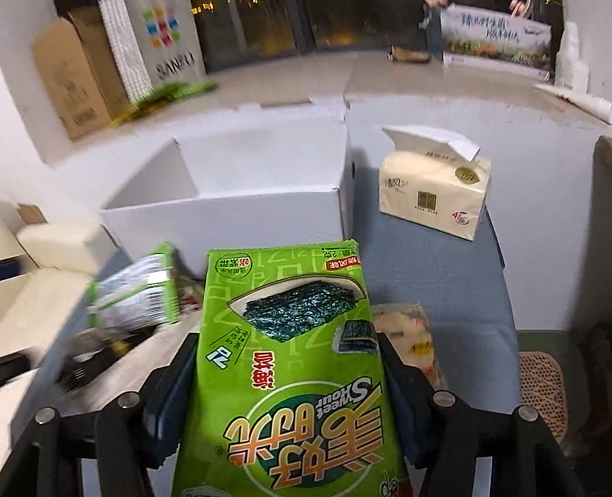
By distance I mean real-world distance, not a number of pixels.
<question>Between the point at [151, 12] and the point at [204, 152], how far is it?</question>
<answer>Approx. 63 cm</answer>
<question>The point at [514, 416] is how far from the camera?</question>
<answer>Approx. 6 cm</answer>
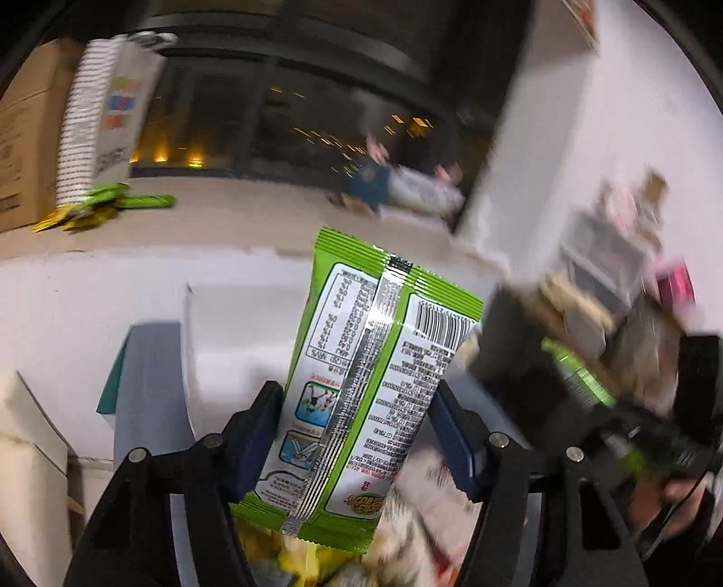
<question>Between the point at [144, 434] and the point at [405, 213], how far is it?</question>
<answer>Approx. 83 cm</answer>
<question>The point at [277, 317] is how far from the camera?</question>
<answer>Approx. 38 cm</answer>
